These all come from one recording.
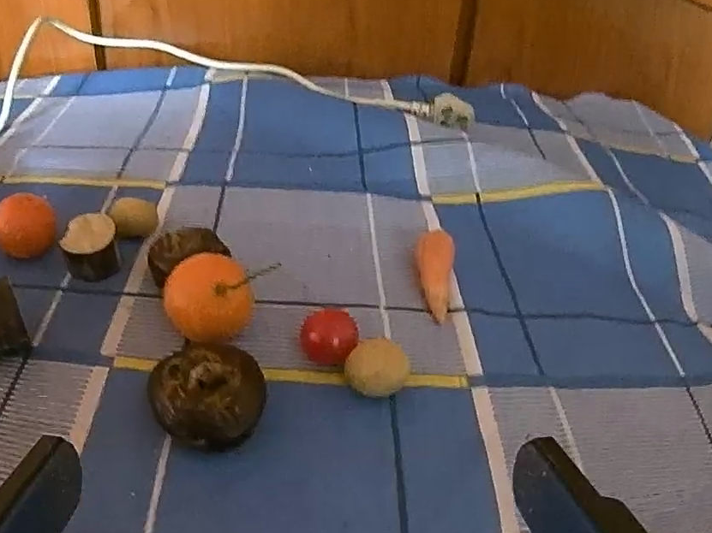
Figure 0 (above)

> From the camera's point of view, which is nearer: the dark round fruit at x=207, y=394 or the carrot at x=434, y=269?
The dark round fruit
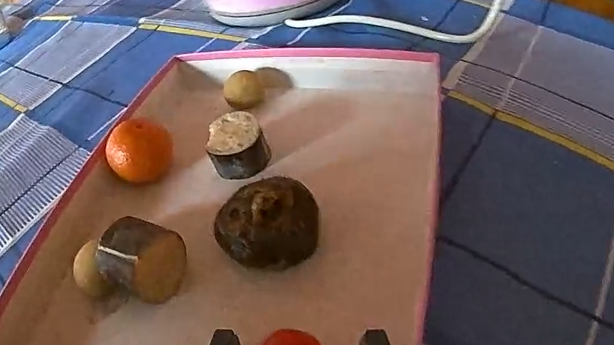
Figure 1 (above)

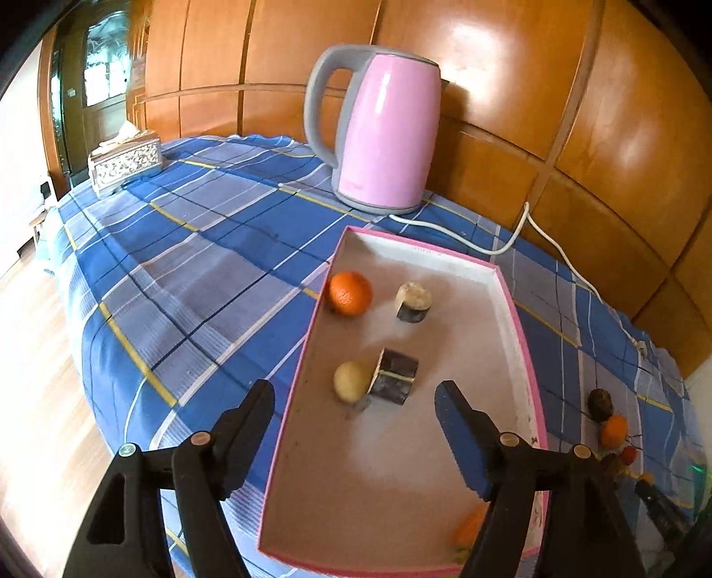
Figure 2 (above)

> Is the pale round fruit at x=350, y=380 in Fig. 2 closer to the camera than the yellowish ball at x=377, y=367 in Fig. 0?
Yep
